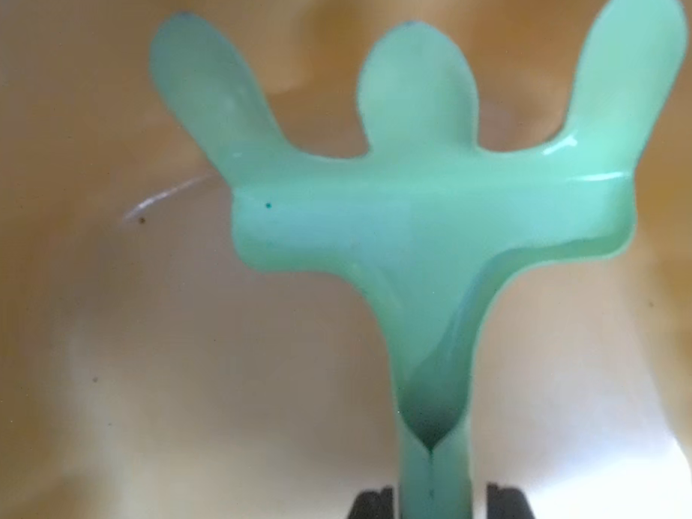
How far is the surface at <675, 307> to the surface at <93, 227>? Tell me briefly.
My estimate is 14.0 cm.
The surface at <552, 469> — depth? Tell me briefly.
11.6 cm or so.
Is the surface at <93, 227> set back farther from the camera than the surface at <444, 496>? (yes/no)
Yes.
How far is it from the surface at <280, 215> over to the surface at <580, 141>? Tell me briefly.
Around 5.3 cm.
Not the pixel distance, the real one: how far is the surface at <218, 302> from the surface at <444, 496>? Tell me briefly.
Straight line: 7.1 cm.
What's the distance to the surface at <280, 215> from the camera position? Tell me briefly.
It's about 9.0 cm away.
